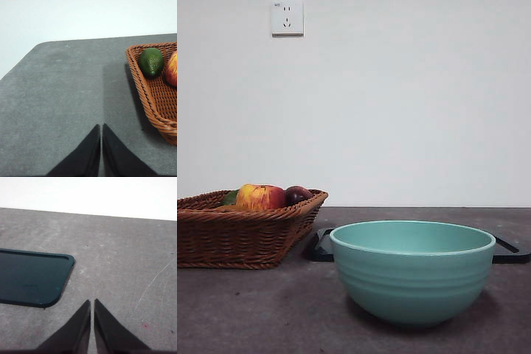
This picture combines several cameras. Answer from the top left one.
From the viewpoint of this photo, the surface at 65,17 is 66.1 centimeters away.
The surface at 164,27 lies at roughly 66.3 centimeters from the camera.
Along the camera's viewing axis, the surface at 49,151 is 25.3 centimeters out.
